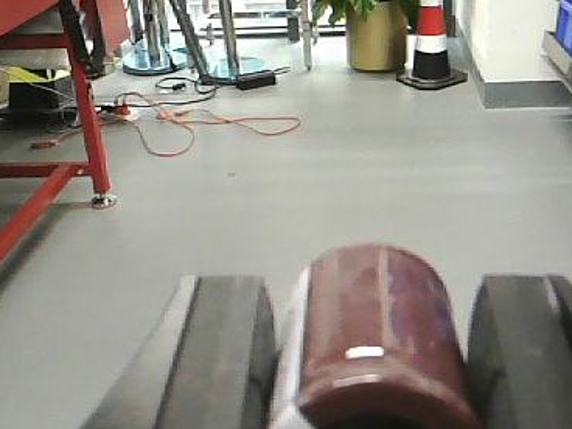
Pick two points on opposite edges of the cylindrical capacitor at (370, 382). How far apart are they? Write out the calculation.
Actual span ~ 2.3 cm
Opposite edges: (275, 382), (467, 382)
Apparent span = 467 - 275 = 192 px
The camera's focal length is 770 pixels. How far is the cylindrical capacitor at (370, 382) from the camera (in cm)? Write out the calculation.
Distance from the camera = focal length * actual span / apparent span = 770 * 2.3 / 192 = 9.2 cm
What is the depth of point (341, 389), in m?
0.088
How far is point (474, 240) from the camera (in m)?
2.095
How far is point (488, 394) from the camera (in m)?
0.092
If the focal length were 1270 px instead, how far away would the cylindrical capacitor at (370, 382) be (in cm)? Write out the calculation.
Distance from the camera = focal length * actual span / apparent span = 1270 * 2.3 / 192 = 15.2 cm
